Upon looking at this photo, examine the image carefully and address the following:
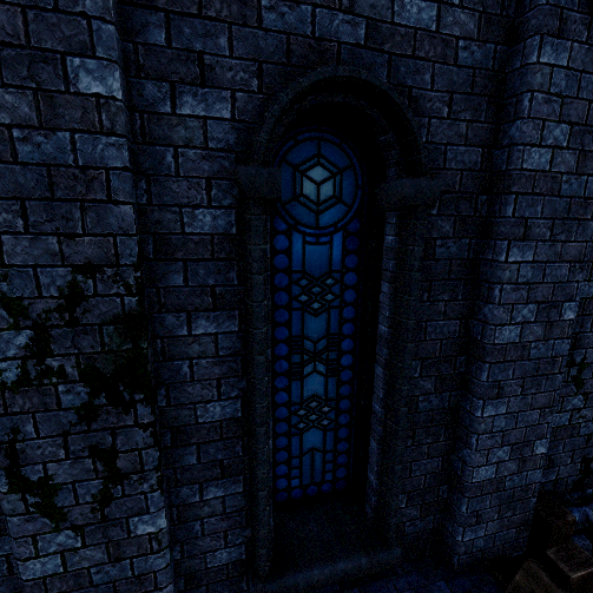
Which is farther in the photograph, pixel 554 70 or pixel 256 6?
pixel 554 70

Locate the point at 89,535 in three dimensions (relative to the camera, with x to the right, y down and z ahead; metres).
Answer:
(-1.51, 1.75, 2.74)

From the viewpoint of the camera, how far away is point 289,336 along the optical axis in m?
3.59

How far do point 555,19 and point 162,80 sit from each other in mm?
2859

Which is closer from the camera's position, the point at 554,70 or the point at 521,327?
the point at 554,70

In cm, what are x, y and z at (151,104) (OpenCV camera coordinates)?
(-91, -121, 259)

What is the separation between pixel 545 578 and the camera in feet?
9.92

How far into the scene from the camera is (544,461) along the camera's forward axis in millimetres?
3787

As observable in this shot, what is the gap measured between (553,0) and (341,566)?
16.3 feet

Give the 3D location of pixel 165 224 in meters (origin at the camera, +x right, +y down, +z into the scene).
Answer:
(-0.90, -0.49, 2.74)

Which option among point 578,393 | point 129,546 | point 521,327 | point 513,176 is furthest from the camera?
point 578,393

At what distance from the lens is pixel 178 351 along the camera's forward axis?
2927 mm

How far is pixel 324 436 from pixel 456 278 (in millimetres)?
2096

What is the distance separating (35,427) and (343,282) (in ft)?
8.53

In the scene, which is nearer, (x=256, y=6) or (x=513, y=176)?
(x=256, y=6)

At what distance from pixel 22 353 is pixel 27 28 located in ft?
5.77

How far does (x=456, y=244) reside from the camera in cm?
332

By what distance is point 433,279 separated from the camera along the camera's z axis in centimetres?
334

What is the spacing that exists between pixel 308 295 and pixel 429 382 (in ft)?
4.80

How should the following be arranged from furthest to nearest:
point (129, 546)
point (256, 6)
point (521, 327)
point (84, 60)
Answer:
1. point (521, 327)
2. point (129, 546)
3. point (256, 6)
4. point (84, 60)

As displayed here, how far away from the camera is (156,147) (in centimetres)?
265

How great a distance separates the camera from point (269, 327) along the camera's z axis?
301 cm

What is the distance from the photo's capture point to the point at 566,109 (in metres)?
3.00
